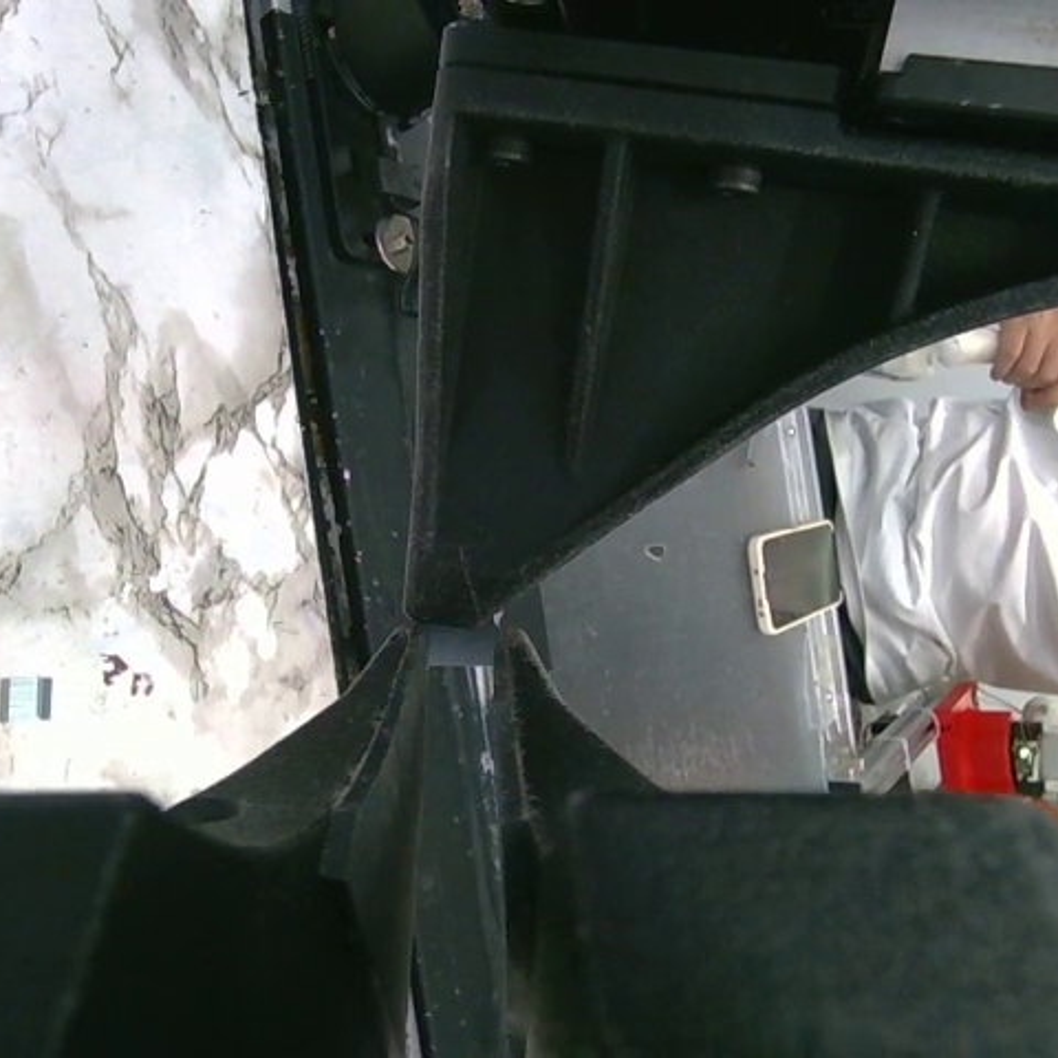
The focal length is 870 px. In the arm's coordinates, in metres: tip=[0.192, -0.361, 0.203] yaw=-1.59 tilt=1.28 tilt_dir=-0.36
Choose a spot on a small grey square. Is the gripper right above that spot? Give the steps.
Small grey square: pixel (25, 695)
Spot straight below the gripper: (35, 697)
Offset right in the image ≈ -0.003 m
Offset up in the image ≈ 0.000 m
Image right, in the arm's axes = (cos(yaw), sin(yaw)) = (cos(-1.59), sin(-1.59)) = (-0.019, -1.000)
Image up, in the arm's axes = (-sin(yaw), cos(yaw)) = (1.000, -0.019)
Move = offset right * image right + offset up * image up = -0.003 * (-0.019, -1.000) + 0.000 * (1.000, -0.019) = (0.000, 0.003) m
Goal = tip + move = (0.192, -0.361) + (0.000, 0.003) = (0.192, -0.358) m
Length of the move = sqrt(0.000^2 + 0.003^2) = 0.003 m
Lined up (within 0.02 m)? 0.003 < 0.02, so yes
